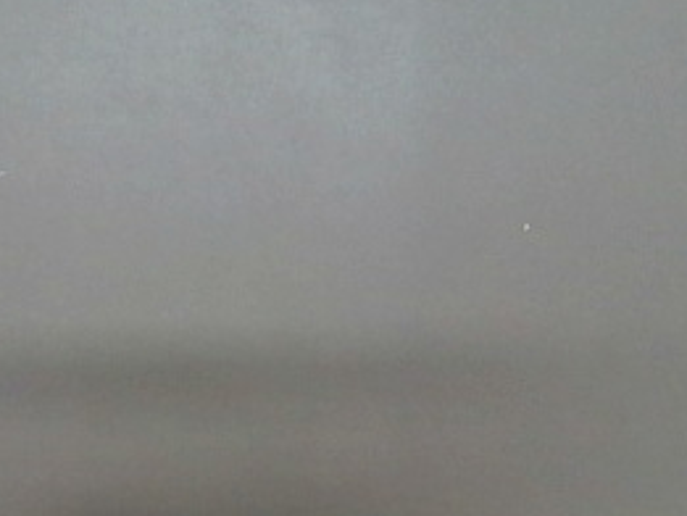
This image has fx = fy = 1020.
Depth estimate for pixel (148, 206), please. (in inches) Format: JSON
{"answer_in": 20.8}

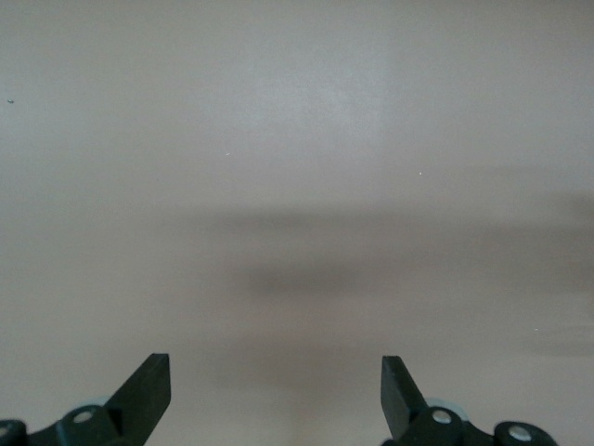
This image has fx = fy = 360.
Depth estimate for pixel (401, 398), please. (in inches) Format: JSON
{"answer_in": 4.6}

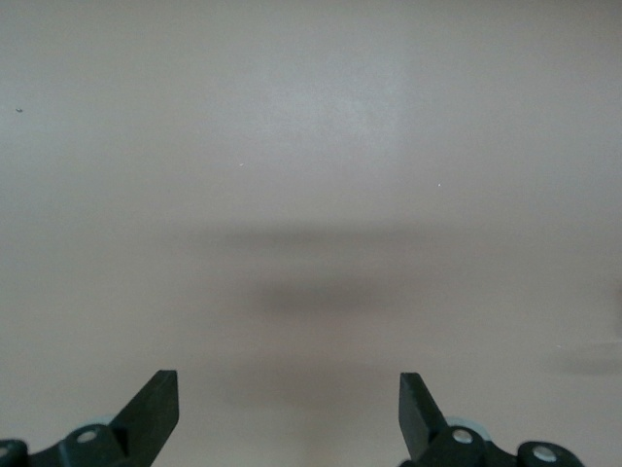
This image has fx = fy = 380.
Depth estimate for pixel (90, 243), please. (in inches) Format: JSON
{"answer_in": 21.7}

